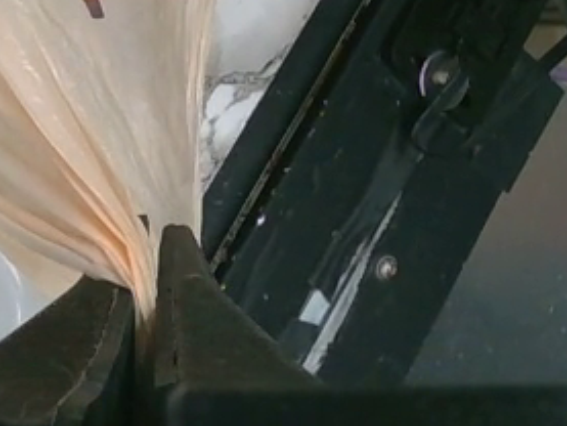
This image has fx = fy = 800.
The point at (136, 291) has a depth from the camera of 10.6 cm.
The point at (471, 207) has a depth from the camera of 43.4 cm.
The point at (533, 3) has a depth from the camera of 41.7 cm.
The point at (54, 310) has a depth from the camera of 9.8 cm.
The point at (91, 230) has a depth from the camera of 12.1 cm.
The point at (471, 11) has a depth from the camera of 40.1 cm.
